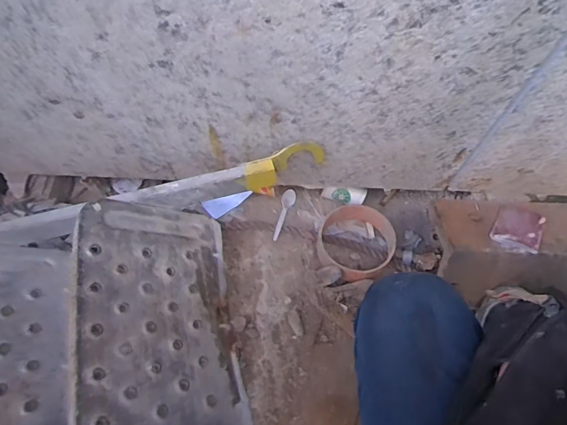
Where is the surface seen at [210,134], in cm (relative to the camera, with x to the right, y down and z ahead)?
(-12.9, -13.7, 71.4)

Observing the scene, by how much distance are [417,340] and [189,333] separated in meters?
0.386

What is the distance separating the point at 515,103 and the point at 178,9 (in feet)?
1.629

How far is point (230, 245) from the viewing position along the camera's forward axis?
936mm

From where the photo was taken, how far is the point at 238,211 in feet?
3.122

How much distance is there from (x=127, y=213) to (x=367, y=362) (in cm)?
45.3

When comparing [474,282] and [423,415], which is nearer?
[423,415]

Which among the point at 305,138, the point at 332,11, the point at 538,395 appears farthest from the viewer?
the point at 305,138

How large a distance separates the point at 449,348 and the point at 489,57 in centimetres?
37.4

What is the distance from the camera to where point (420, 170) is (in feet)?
2.592

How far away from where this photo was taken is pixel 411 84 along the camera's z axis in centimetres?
57.9

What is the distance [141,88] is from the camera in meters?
0.612

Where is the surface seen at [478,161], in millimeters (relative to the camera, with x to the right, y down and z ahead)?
(364, -95, 758)

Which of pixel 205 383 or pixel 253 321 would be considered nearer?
pixel 205 383

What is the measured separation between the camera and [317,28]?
0.500 meters

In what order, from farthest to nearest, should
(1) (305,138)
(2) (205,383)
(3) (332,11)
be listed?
(1) (305,138) → (2) (205,383) → (3) (332,11)

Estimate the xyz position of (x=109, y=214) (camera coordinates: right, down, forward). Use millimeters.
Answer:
(-279, 3, 653)

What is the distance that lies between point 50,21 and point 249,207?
22.57 inches

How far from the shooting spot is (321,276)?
827 millimetres

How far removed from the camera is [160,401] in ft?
1.812

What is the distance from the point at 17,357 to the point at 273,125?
21.33 inches

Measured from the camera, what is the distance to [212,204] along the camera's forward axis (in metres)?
0.965
